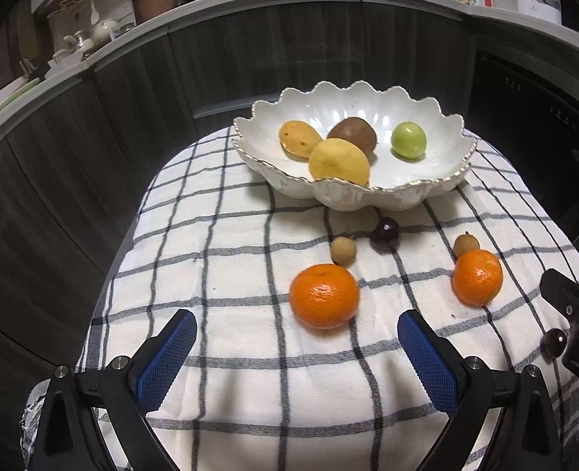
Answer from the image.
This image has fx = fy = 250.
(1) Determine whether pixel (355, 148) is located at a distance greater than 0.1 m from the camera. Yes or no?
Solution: Yes.
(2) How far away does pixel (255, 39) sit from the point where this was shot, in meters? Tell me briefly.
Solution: The distance between the lens and pixel (255, 39) is 0.561 m.
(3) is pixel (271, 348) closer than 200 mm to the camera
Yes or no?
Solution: Yes.
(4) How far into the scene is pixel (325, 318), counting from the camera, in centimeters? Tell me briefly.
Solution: The distance between the lens and pixel (325, 318) is 14.5 cm.
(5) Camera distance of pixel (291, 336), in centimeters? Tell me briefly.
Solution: Relative to the camera, pixel (291, 336) sits at a depth of 16.6 cm.
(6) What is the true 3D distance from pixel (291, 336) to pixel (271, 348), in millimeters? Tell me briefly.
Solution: The real-world distance between pixel (291, 336) and pixel (271, 348) is approximately 17 mm.
